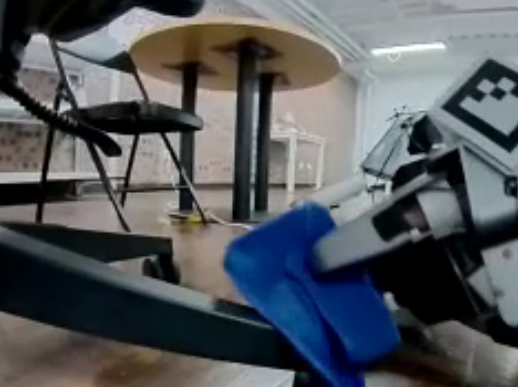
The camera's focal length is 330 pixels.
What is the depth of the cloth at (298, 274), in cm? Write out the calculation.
True size ≈ 12.2 cm
Endpoints: (264, 222), (362, 369)
Apparent size = sqrt((362 - 264)^2 + (369 - 222)^2) = 177 px
Depth = focal length * true size / apparent size = 330 * 12.2 / 177 = 22.7 cm
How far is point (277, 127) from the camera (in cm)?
435.9
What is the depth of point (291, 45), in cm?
122.5
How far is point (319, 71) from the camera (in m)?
1.544
